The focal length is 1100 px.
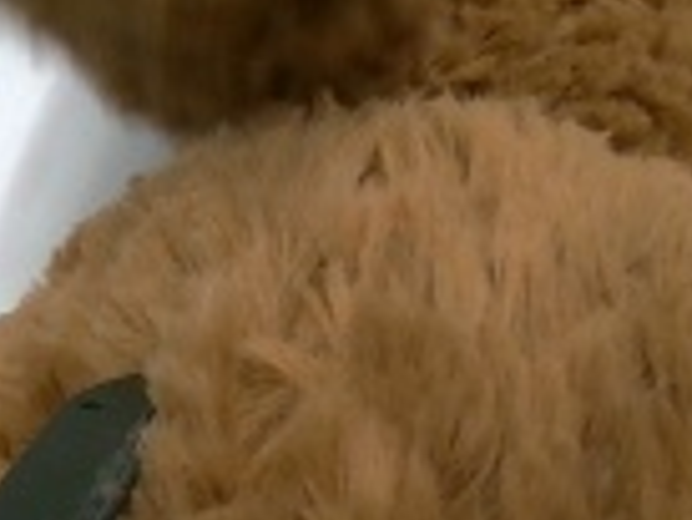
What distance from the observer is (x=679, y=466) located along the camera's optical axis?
3.37 inches

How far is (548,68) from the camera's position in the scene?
0.159 meters

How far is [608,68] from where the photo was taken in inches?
6.25

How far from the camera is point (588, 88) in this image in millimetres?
159

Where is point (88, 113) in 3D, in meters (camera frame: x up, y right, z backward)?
(0.037, -0.066, -0.290)

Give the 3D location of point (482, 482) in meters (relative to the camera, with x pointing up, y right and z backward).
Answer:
(-0.017, 0.011, -0.083)

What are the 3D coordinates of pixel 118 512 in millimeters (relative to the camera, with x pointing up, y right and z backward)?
(-19, -17, -83)

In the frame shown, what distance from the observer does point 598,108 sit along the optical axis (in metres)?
0.159

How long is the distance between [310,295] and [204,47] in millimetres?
73

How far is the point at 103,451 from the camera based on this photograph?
3.33 inches

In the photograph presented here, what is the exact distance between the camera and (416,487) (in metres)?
0.082

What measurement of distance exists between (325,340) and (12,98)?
228 mm

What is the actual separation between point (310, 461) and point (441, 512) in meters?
0.011

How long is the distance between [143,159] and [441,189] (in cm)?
18.4

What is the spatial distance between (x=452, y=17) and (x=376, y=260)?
2.93 inches

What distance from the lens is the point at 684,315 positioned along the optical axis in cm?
9.5

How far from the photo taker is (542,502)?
83 mm

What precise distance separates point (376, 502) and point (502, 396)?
0.046ft
